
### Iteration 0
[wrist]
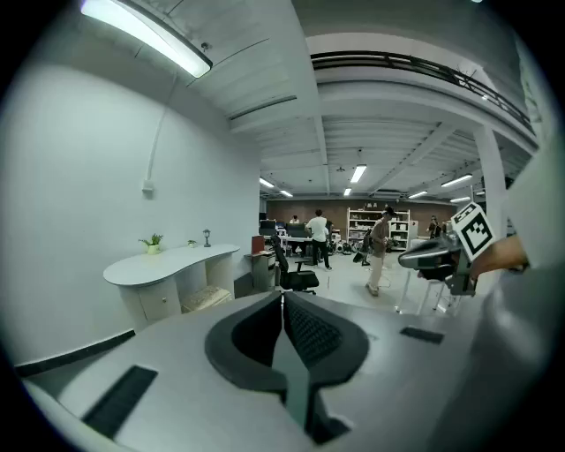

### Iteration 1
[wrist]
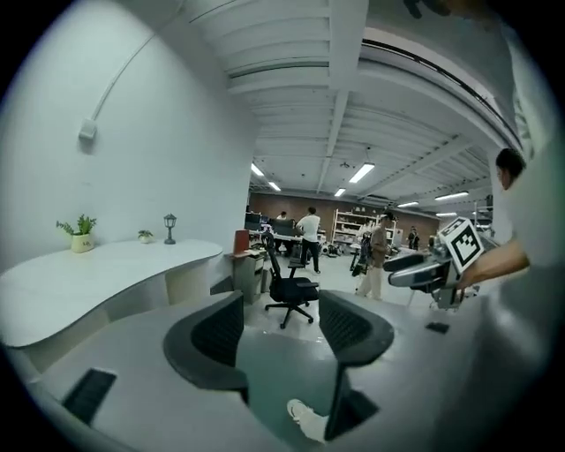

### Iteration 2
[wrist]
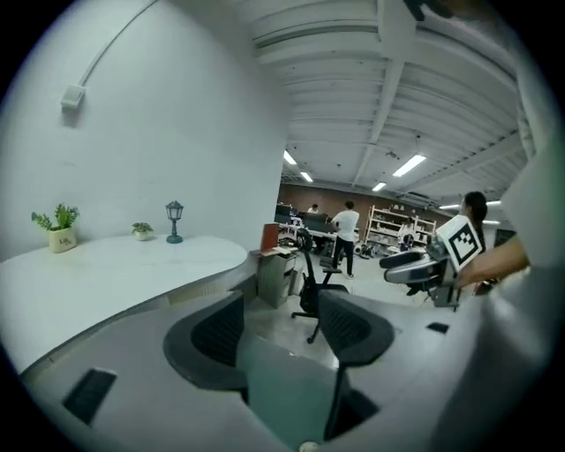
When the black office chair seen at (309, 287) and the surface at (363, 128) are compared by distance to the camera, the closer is the black office chair seen at (309, 287).
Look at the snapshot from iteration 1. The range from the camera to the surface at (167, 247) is 65 centimeters.
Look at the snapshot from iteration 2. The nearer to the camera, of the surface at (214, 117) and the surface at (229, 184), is the surface at (214, 117).
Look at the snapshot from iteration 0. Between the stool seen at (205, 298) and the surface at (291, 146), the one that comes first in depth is the stool seen at (205, 298).
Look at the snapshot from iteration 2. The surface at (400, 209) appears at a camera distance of 418 centimeters.
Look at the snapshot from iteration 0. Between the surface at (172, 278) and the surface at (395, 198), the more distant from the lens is the surface at (395, 198).
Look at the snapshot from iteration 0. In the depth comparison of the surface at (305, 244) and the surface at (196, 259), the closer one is the surface at (196, 259).
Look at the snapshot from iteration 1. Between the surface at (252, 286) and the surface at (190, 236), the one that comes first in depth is the surface at (190, 236).
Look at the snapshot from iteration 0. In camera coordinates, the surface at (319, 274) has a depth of 320 centimeters.
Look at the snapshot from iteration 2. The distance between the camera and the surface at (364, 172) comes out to 362 centimeters.
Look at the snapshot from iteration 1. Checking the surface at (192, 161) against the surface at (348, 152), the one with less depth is the surface at (192, 161).
